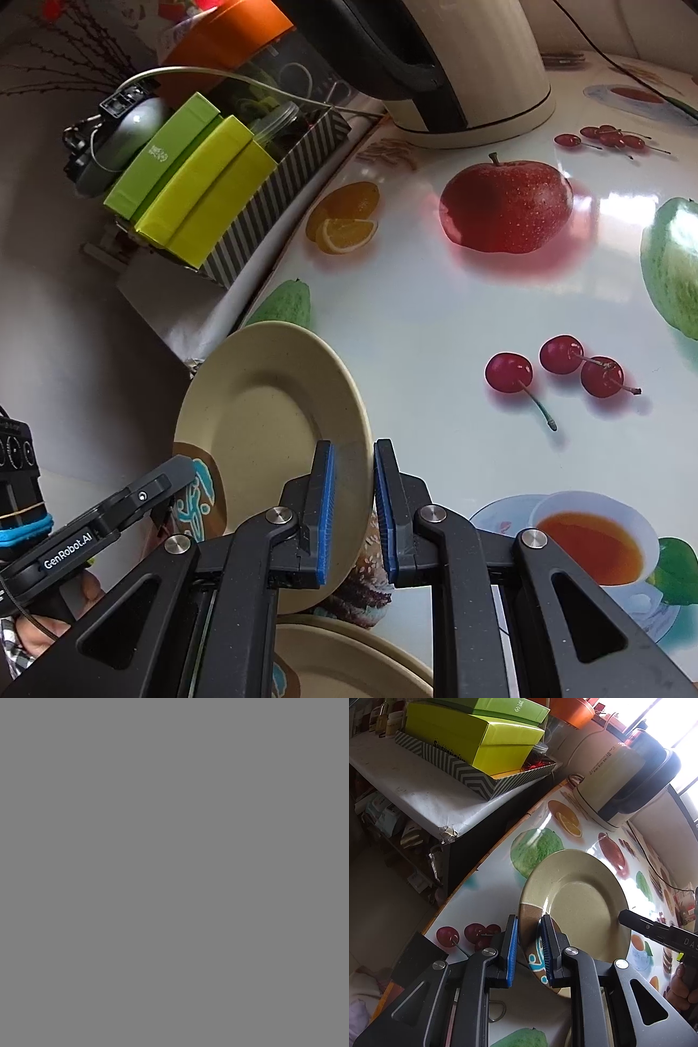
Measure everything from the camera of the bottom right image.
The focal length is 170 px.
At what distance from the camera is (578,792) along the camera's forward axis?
0.319 metres

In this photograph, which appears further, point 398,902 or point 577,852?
point 398,902

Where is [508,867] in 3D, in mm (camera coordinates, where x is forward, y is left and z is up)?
(169, 15, 5)

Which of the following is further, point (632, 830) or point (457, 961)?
point (632, 830)

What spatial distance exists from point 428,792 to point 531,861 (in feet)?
0.542

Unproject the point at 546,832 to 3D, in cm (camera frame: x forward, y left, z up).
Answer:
(21.9, -3.1, 5.4)

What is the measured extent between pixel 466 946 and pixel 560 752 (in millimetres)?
576

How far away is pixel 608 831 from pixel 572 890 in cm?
24.7

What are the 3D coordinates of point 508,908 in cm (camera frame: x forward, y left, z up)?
(14.9, 1.4, -3.3)

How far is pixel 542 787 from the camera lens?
369 millimetres

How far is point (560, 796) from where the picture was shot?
0.295 m

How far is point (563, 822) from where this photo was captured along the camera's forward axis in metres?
0.251

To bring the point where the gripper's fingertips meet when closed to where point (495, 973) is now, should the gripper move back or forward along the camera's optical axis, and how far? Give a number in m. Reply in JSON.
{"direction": "back", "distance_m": 0.062}

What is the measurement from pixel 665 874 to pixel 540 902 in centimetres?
63.2

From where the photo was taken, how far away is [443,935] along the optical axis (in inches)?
4.51

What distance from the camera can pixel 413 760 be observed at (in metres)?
0.189

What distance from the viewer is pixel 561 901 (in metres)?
0.146

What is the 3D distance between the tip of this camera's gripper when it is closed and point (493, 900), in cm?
3.8

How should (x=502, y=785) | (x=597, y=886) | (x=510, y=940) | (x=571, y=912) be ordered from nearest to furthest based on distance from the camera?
(x=510, y=940) < (x=571, y=912) < (x=597, y=886) < (x=502, y=785)

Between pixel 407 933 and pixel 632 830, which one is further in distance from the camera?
pixel 407 933

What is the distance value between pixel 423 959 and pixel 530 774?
11.50 inches

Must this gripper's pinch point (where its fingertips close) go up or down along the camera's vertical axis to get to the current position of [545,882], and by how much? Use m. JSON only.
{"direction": "up", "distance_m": 0.031}

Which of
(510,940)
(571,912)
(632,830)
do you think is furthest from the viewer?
(632,830)

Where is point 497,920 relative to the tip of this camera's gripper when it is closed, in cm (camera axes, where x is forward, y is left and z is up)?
(1.1, 2.6, -0.2)

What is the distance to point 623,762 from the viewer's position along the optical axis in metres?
0.213

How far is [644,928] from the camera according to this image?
0.134 metres
